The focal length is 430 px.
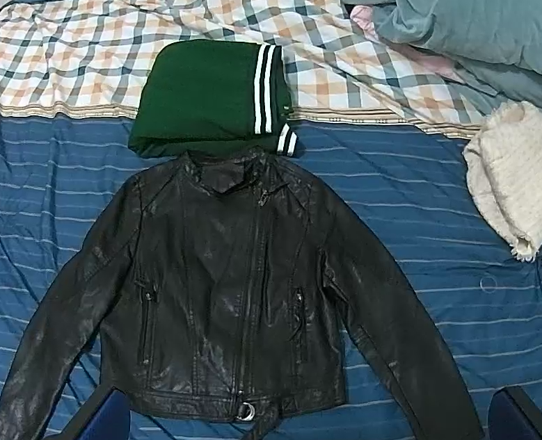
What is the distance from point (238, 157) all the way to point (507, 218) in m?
0.51

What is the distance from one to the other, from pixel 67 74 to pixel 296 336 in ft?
2.74

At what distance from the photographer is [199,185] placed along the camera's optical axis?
0.77m

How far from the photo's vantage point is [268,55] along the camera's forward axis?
2.763 ft

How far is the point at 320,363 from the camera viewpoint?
60.4cm

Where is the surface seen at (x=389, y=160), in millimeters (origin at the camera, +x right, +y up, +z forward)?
(225, 118, 795)

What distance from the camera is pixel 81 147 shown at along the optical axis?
83.5 centimetres

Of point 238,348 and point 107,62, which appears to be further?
point 107,62

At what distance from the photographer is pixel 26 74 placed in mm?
949

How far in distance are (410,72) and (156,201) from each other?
1.961 ft

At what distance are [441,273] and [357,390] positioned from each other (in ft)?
0.81

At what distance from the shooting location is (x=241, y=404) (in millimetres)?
575

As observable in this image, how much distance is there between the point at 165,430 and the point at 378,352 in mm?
343

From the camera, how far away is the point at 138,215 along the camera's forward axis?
74.0 centimetres

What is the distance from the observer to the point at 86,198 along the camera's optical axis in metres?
0.77

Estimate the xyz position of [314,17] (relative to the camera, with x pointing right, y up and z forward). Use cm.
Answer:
(9.4, 48.5, 93.6)

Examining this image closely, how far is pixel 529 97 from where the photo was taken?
2.519ft

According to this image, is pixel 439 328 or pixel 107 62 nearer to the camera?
pixel 439 328

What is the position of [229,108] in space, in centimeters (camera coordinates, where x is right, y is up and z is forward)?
(-7.8, 20.9, 77.9)

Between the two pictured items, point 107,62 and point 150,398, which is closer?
point 150,398

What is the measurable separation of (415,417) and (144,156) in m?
0.67
